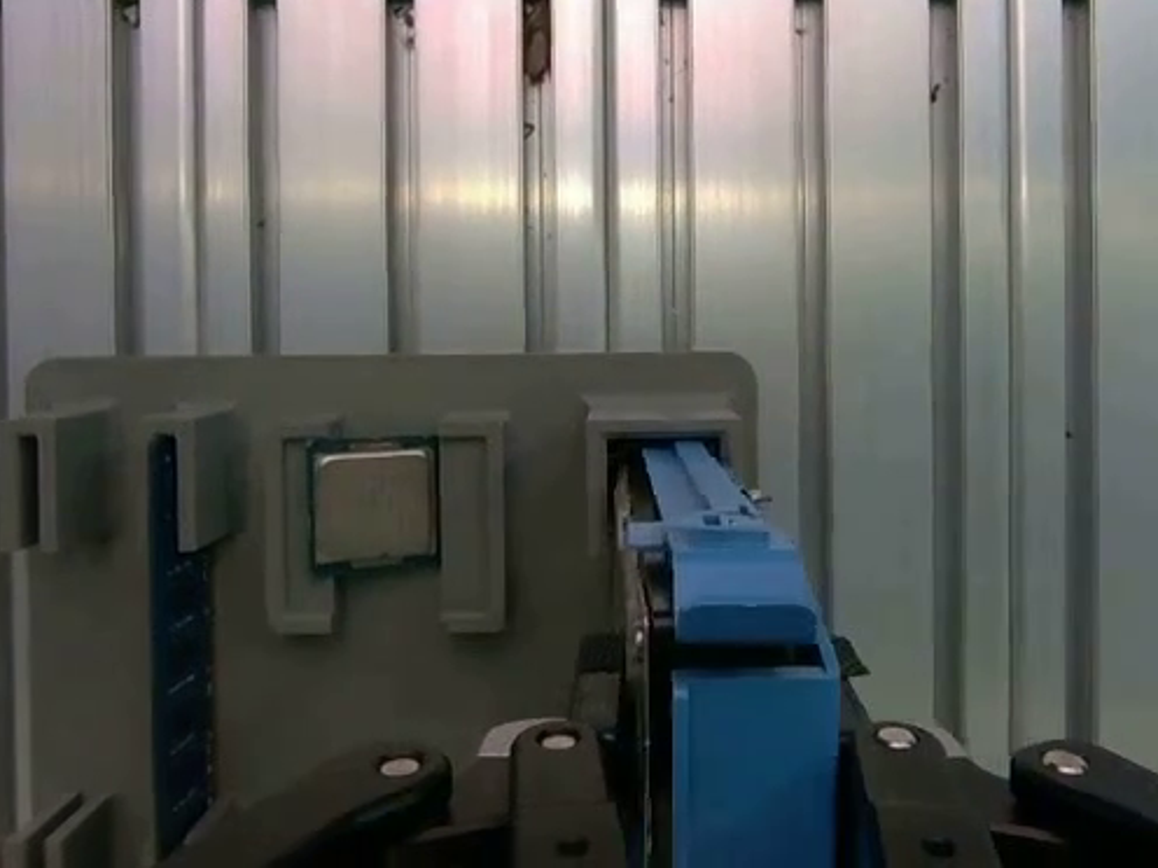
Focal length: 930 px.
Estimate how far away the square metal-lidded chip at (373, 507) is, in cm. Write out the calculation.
Real span ≈ 3.4 cm
Edge pixels: (371, 442), (375, 565)
Span in pixels = √((375 - 371)² + (565 - 442)²) = 123 px
Distance from the camera = focal length × real span / span in pixels = 930 × 3.4 / 123 = 25.7 cm
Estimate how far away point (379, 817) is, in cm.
9.9
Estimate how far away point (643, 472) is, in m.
0.228
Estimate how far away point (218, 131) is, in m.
0.269
